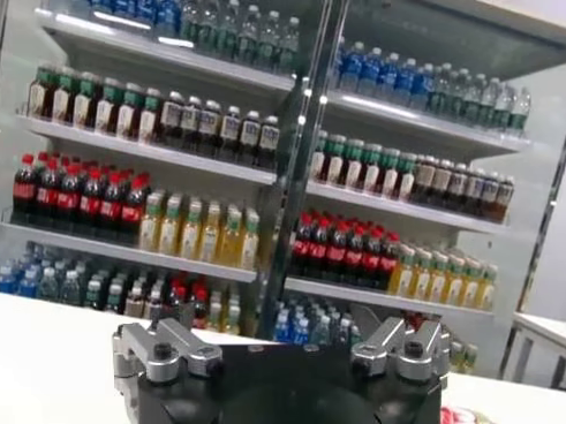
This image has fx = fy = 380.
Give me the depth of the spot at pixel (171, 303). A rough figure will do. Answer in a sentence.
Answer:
From the lens, the spot at pixel (171, 303) is about 1.3 m away.
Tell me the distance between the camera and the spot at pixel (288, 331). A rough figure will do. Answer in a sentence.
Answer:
The spot at pixel (288, 331) has a depth from the camera of 1.4 m.
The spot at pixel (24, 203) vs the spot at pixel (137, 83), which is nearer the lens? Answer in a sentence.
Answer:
Checking the spot at pixel (24, 203) against the spot at pixel (137, 83), the one with less depth is the spot at pixel (24, 203).
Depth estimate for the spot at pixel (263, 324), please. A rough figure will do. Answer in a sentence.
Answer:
Measured from the camera, the spot at pixel (263, 324) is 1.3 m away.
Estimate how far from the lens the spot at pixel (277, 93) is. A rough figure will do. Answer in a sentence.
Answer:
Along the camera's viewing axis, the spot at pixel (277, 93) is 1.4 m out.
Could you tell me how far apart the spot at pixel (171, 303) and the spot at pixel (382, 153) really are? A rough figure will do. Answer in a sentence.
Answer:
The distance separating the spot at pixel (171, 303) and the spot at pixel (382, 153) is roughly 1.0 m.
